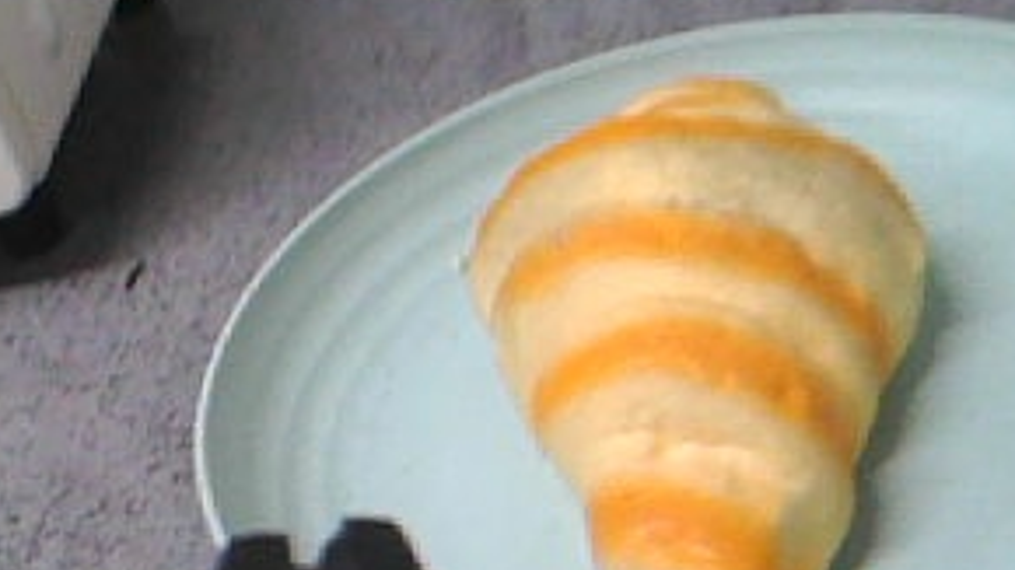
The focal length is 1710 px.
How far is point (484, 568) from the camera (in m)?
0.309
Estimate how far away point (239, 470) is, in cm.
32.8
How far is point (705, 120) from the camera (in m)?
0.322
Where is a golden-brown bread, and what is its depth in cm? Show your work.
Location: (694, 278)
Edge pixels: (558, 462), (921, 289)
Size in the image = sqrt((921 - 558)^2 + (462 - 289)^2) = 402 px
Actual size ≈ 7.3 cm
Depth = focal length * actual size / size in the image = 1710 * 7.3 / 402 = 31.1 cm
